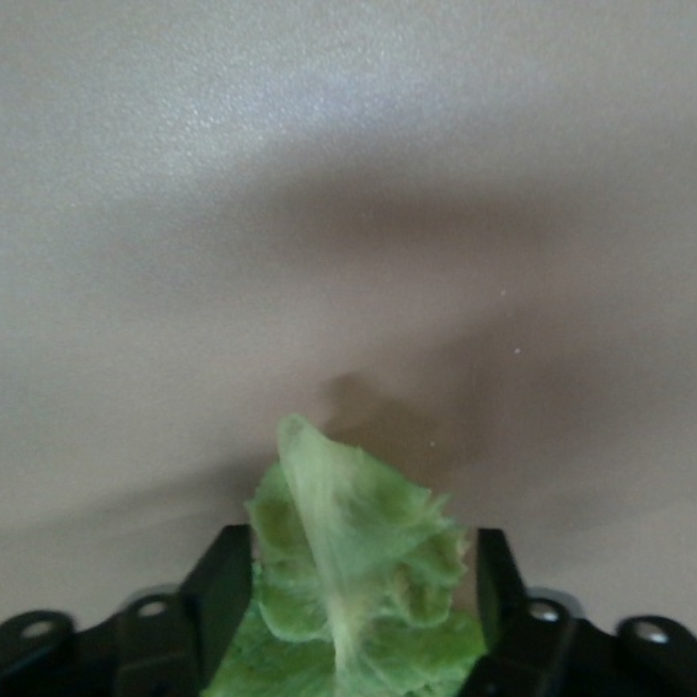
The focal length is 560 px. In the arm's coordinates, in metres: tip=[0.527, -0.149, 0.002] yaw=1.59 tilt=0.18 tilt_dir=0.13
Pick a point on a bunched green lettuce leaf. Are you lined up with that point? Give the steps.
Bunched green lettuce leaf: pixel (349, 552)
Where the gripper would land: (367, 555)
Gap right in the picture ≈ -0.003 m
Gap up in the picture ≈ 0.017 m
Picture right, in the arm's axes = (cos(yaw), sin(yaw)) = (cos(1.59), sin(1.59)) = (-0.019, 1.000)
Picture up, in the arm's axes = (-sin(yaw), cos(yaw)) = (-1.000, -0.019)
Move = gap right × picture right + gap up × picture up = -0.003 × (-0.019, 1.000) + 0.017 × (-1.000, -0.019) = (-0.017, -0.003) m
Target = tip + move = (0.527, -0.149) + (-0.017, -0.003) = (0.510, -0.152) m
Distance to move = √((-0.017)² + (-0.003)²) = 0.017 m
Lined up (within 0.02 m)? 0.017 < 0.02, so yes
